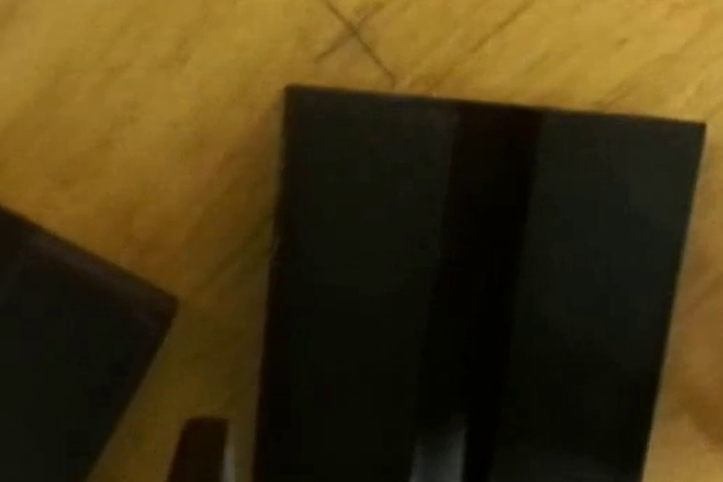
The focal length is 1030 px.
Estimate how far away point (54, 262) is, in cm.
15.8
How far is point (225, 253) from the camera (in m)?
0.170
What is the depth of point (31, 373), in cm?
16.2
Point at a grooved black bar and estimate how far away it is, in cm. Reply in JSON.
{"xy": [478, 219], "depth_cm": 16.3}
